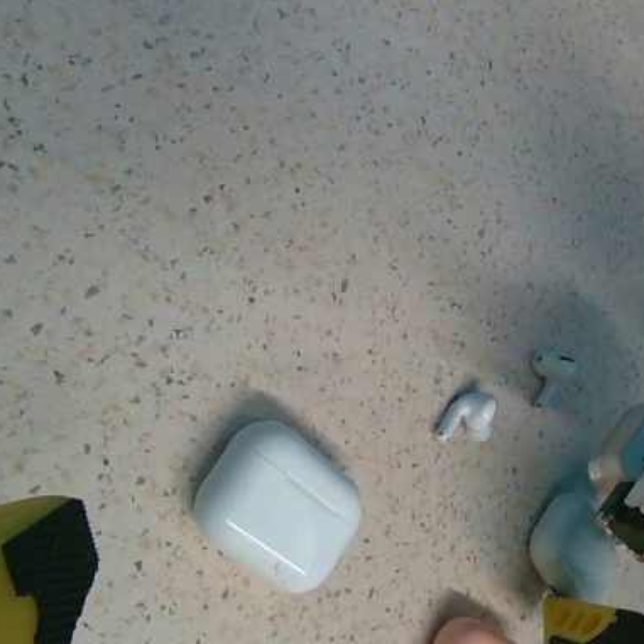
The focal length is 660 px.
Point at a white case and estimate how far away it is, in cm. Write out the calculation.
Position in the image: (278, 504)
Opposite edges: (242, 563), (317, 450)
Size in pixels = sqrt((317 - 242)**2 + (563 - 450)**2) = 136 px
True size ~ 4.3 cm
Distance from the camera = focal length * true size / size in pixels = 660 * 4.3 / 136 = 20.9 cm
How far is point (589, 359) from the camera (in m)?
0.372
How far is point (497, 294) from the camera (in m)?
0.322
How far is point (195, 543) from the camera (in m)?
0.218
